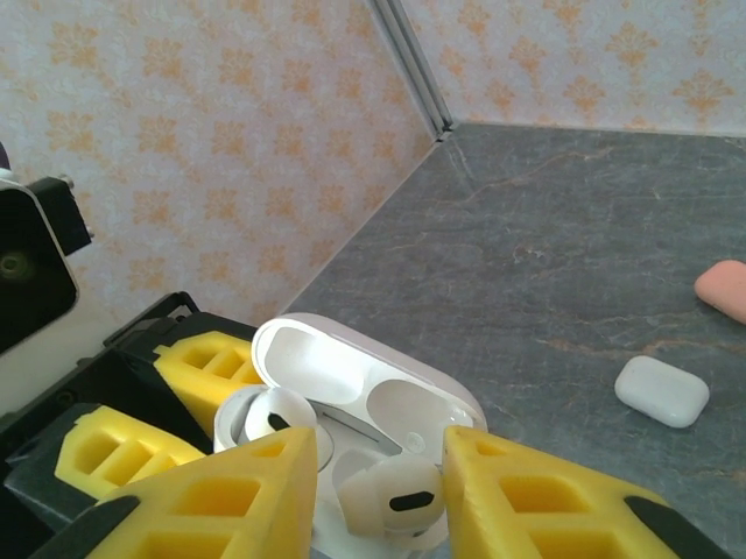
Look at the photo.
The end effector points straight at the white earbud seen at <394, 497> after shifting 0.1 inches right and 0.3 inches down.
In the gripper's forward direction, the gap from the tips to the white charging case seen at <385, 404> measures 0.8 inches.
